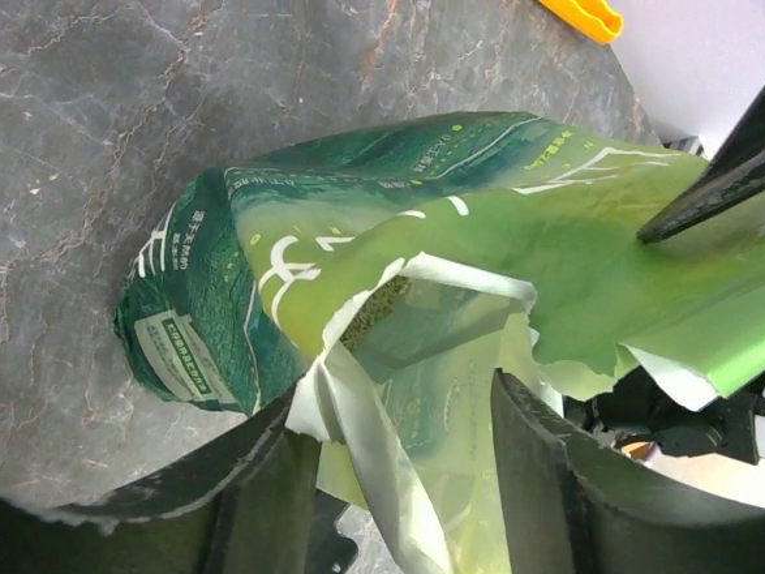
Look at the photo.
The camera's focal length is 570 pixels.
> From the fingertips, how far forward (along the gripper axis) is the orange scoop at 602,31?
Estimated 0.410 metres.
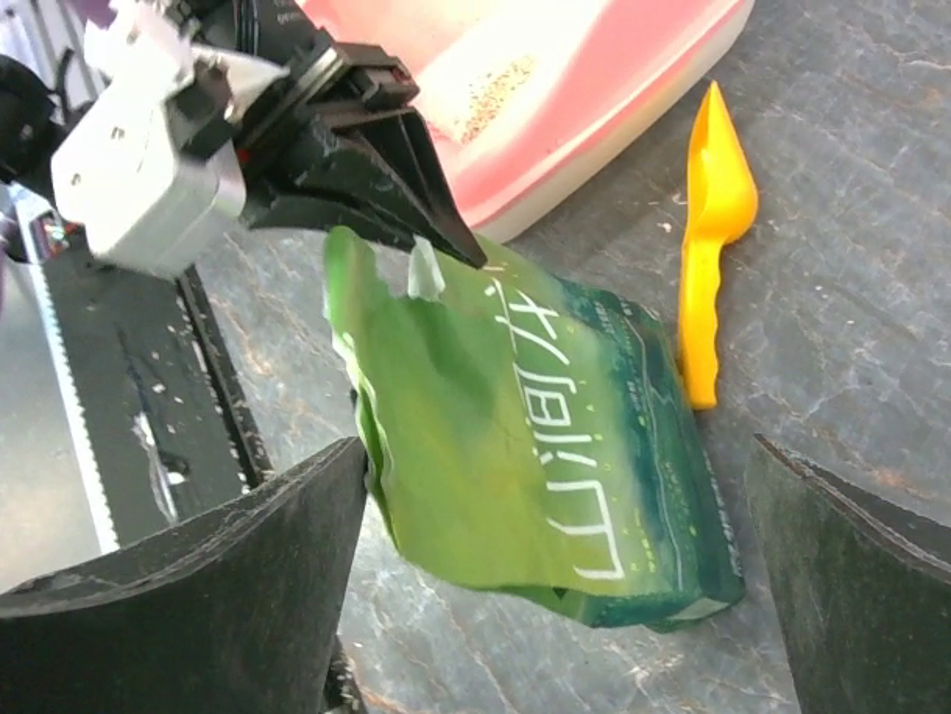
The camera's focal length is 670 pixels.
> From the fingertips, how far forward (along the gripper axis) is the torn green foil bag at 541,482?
Estimated 0.051 metres.
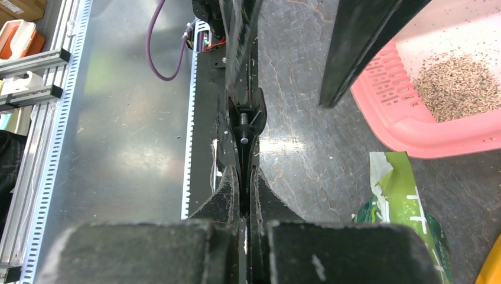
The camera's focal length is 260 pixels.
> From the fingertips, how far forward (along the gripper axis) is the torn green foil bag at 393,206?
Estimated 0.015 metres.
